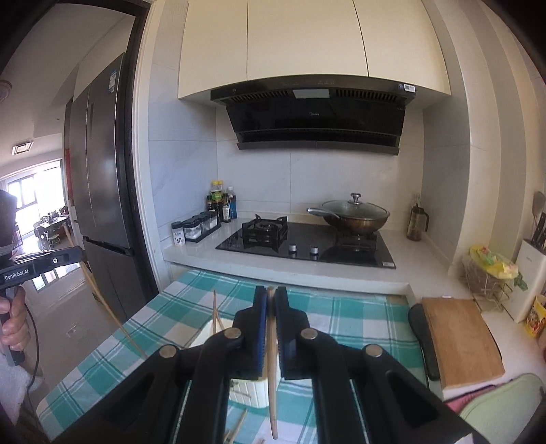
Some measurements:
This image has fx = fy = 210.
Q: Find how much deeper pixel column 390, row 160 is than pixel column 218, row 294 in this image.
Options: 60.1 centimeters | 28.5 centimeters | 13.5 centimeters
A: 28.5 centimeters
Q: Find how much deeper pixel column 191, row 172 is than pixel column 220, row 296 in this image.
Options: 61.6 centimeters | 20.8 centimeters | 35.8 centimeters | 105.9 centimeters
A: 35.8 centimeters
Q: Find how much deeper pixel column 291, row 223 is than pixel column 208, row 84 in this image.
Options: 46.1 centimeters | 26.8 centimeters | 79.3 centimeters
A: 46.1 centimeters
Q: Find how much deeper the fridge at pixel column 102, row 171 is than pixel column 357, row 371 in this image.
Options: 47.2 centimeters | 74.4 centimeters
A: 74.4 centimeters
